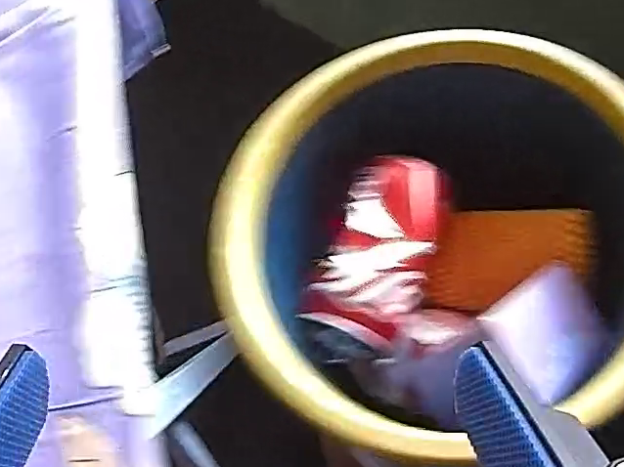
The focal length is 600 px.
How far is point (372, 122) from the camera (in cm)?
34.8
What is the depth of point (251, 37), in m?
1.333
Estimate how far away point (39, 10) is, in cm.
37.5
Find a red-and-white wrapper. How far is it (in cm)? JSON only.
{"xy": [366, 285], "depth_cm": 31.2}
